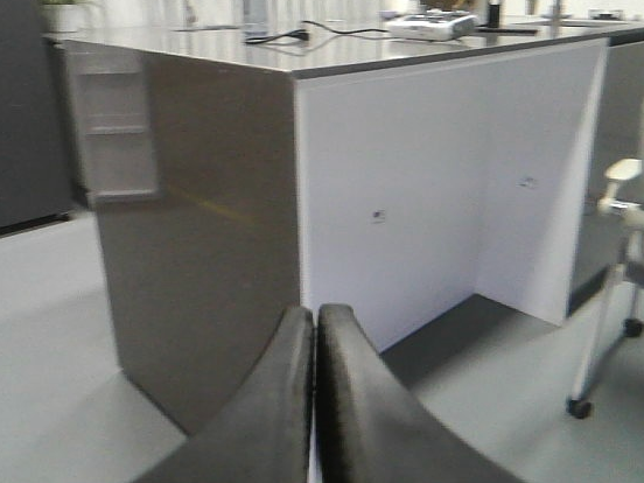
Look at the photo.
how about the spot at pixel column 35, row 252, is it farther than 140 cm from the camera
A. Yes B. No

A. Yes

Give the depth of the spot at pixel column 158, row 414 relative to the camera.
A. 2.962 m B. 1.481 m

B. 1.481 m

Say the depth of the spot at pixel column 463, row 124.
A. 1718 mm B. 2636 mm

A. 1718 mm

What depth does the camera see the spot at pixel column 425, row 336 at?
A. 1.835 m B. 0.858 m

A. 1.835 m

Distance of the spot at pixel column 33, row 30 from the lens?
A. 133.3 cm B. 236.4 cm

B. 236.4 cm

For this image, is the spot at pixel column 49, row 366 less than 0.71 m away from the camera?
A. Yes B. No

B. No

